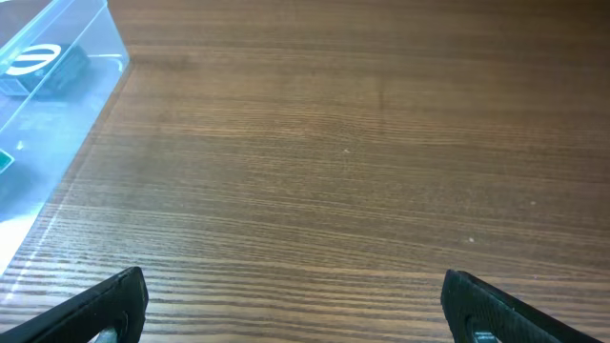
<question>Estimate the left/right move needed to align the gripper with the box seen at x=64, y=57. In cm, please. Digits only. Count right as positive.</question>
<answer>-20</answer>
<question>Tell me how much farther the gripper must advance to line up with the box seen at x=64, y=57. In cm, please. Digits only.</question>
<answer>20</answer>
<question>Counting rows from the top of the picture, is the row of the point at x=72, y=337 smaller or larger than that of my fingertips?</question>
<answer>larger</answer>
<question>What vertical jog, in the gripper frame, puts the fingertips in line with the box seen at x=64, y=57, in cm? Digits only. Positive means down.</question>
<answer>-5</answer>
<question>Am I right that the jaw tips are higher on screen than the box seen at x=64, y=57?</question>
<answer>no</answer>
